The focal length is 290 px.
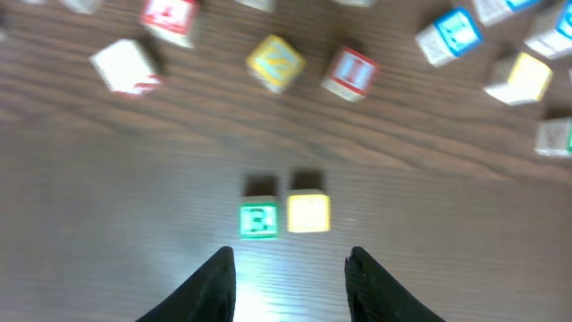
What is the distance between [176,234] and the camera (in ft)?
0.836

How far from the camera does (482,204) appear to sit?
0.280m

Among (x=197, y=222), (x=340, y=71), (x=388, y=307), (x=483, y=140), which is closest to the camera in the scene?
(x=388, y=307)

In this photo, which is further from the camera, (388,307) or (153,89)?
(153,89)

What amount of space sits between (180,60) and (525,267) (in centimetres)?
38.5

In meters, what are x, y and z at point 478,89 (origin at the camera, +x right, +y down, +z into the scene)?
(0.181, -0.068, 0.274)

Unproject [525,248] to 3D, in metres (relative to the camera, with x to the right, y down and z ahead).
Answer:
(0.238, 0.087, 0.287)

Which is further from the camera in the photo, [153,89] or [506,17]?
[506,17]

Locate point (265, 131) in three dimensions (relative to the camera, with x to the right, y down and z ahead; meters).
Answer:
(-0.020, -0.026, 0.257)

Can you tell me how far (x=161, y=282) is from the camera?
25.6 cm

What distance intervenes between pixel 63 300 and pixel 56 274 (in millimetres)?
24

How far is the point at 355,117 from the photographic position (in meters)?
0.264

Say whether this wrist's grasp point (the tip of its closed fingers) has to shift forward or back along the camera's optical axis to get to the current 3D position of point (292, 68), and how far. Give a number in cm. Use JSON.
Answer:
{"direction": "forward", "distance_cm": 13.1}

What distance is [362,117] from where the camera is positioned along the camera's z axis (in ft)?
0.868

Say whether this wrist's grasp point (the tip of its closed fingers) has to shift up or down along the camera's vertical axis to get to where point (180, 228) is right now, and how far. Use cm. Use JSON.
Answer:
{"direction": "down", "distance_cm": 2.5}

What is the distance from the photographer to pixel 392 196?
10.68 inches

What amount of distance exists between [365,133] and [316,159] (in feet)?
0.166

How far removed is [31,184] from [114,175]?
68 mm

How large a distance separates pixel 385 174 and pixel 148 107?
21.9 cm

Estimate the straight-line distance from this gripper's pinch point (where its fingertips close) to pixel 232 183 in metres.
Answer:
0.169

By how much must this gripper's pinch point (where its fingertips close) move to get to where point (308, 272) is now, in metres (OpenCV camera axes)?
(0.020, 0.069, 0.172)

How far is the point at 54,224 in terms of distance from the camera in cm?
24.5

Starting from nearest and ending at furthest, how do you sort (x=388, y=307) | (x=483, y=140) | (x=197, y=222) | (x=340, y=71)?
(x=388, y=307) → (x=340, y=71) → (x=197, y=222) → (x=483, y=140)

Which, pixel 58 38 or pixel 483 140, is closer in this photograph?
pixel 58 38

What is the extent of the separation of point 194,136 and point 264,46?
3.78 inches

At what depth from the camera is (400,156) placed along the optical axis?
0.885 feet

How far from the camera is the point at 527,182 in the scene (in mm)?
283
